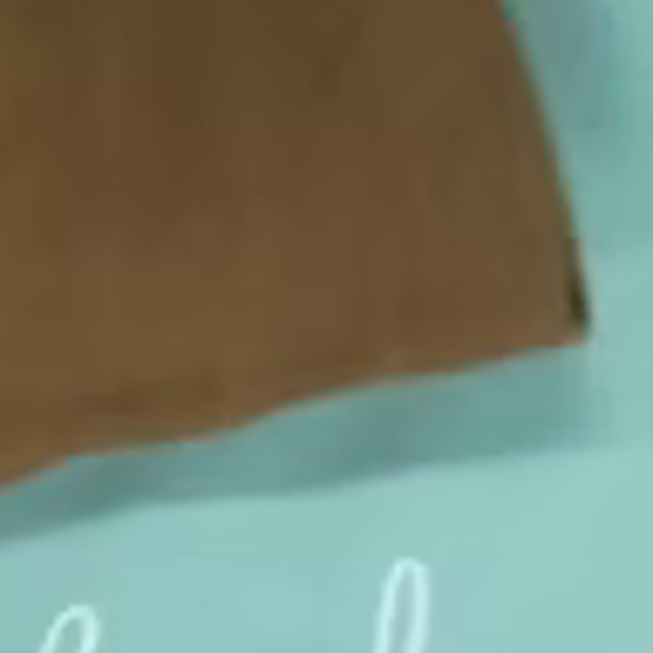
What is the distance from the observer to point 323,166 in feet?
0.846

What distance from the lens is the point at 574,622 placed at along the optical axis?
0.258m

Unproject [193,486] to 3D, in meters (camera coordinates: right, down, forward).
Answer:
(-0.023, 0.029, 0.278)

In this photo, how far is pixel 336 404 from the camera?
0.266 metres

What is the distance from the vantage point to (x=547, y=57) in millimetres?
240

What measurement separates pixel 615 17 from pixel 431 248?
0.044 m

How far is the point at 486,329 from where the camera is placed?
0.833 feet

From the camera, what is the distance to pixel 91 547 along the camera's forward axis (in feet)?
0.950

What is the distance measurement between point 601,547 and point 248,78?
0.308ft

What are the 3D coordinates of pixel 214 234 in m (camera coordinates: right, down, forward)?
(-0.019, -0.016, 0.267)

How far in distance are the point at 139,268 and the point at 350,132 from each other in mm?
46

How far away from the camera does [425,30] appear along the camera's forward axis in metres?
0.247

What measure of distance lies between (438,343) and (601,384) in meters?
0.026

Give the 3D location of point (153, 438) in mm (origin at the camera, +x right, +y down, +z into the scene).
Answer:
(-31, 20, 279)

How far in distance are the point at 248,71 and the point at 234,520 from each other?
0.078m

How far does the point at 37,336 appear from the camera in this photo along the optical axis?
11.20 inches

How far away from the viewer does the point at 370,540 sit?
0.267 meters

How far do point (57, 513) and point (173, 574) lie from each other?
0.026 metres
